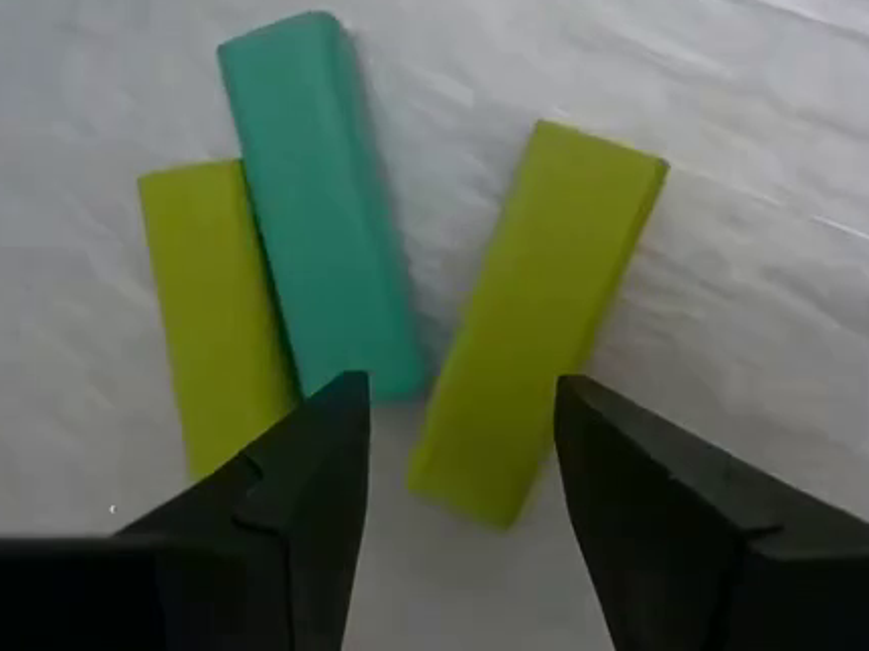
distance, fingertips to the teal block @ (318, 197):
52 millimeters.
